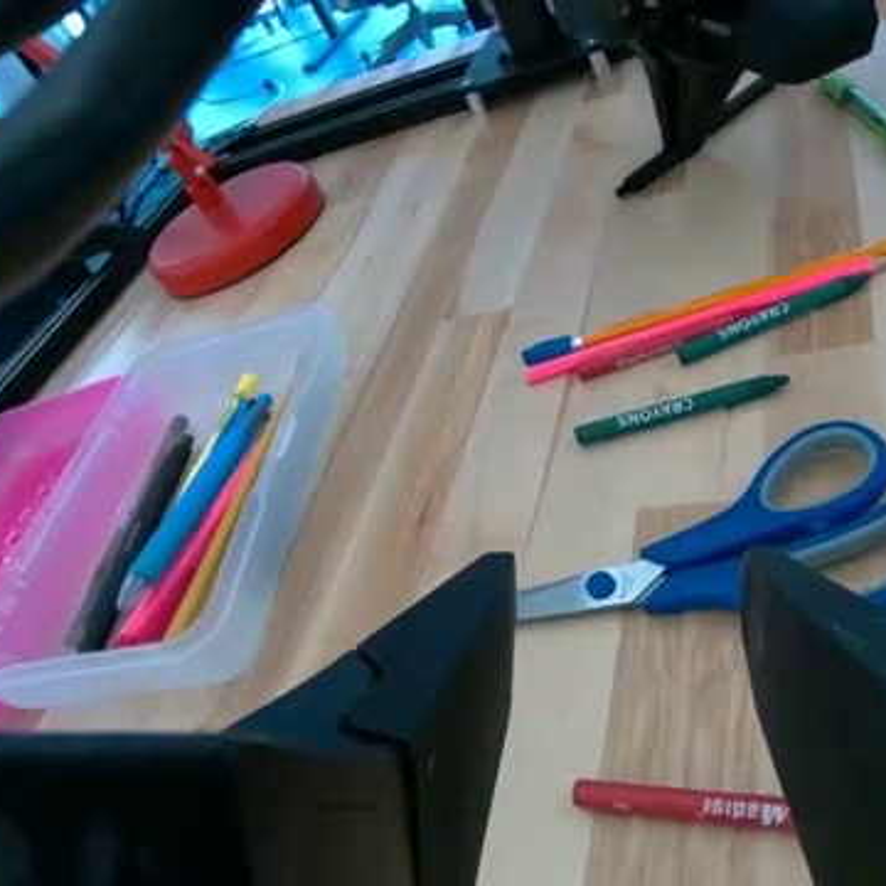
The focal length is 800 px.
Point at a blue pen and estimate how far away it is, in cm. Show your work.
Pixel: (185, 515)
Edges: (120, 607), (267, 395)
Size in the image = √((267 − 120)² + (607 − 395)²) = 258 px
Actual size ≈ 13.0 cm
Distance from the camera = focal length × actual size / size in the image = 800 × 13.0 / 258 = 40.3 cm
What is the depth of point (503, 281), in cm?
45.1
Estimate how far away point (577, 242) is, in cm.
45.1
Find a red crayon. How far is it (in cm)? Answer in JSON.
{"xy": [648, 801], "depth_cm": 22.2}
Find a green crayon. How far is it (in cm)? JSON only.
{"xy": [638, 419], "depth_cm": 32.7}
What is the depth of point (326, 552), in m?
0.35
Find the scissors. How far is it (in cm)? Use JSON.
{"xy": [682, 579], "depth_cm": 26.3}
